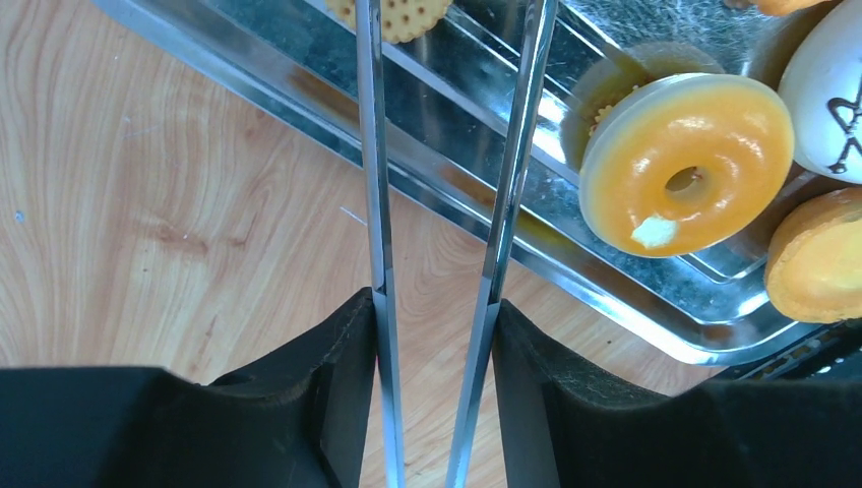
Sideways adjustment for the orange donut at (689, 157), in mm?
right 82 millimetres
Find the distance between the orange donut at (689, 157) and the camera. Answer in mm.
around 141 millimetres
